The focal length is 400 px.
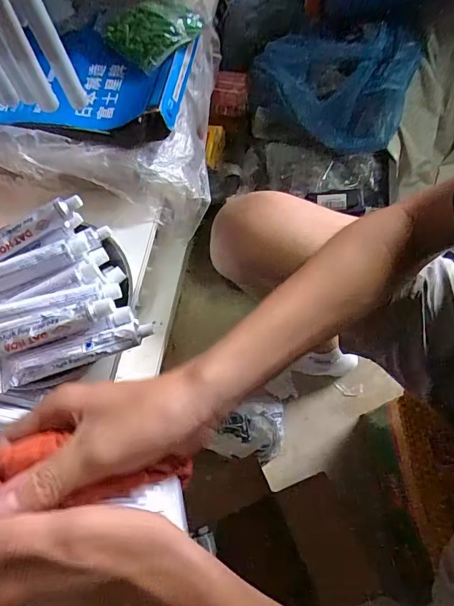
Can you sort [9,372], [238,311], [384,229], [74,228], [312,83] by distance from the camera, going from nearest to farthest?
[384,229], [9,372], [74,228], [312,83], [238,311]

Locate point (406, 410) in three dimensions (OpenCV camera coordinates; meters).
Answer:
(0.257, 0.154, 0.579)

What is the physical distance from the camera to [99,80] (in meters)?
0.56

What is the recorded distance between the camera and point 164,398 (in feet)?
0.81

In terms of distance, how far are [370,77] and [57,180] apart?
0.58m

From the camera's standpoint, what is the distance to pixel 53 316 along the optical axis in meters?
0.40

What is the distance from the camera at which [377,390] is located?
31.13 inches

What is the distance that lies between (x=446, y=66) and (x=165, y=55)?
0.59m

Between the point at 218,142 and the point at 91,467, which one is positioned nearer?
the point at 91,467

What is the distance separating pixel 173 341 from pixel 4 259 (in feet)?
1.60

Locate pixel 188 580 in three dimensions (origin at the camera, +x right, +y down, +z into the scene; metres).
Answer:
(-0.020, 0.145, 0.212)

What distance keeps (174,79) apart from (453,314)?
0.47 meters

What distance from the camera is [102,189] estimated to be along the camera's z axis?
1.675ft

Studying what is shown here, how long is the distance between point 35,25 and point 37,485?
388 mm

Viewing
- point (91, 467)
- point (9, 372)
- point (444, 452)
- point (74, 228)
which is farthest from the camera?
point (444, 452)

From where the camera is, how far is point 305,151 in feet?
2.67

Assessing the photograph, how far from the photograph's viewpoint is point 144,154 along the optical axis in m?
0.52

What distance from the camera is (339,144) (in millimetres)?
784

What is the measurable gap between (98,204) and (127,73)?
21.1 cm

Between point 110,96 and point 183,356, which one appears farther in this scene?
point 183,356

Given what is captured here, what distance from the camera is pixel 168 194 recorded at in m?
0.54

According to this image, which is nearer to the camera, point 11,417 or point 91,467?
point 91,467

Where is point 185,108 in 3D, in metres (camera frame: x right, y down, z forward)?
(-0.060, -0.285, 0.591)
